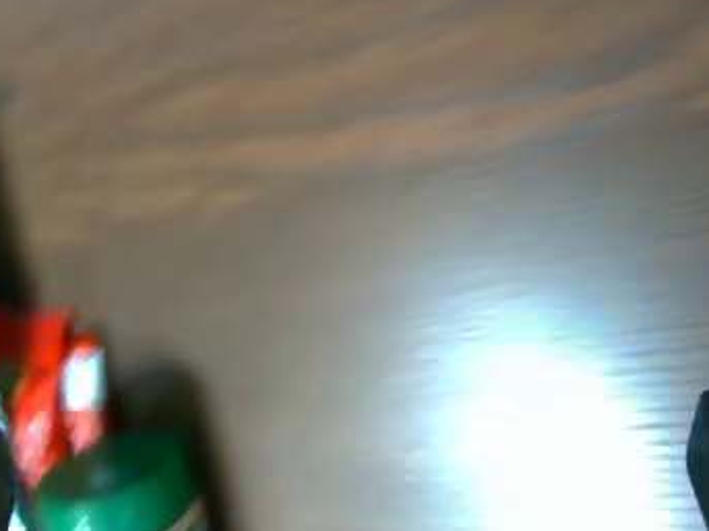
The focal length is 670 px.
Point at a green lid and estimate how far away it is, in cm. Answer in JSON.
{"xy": [116, 492], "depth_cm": 27.6}
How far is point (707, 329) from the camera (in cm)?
21.0
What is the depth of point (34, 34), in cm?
30.4
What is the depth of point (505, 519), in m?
0.257
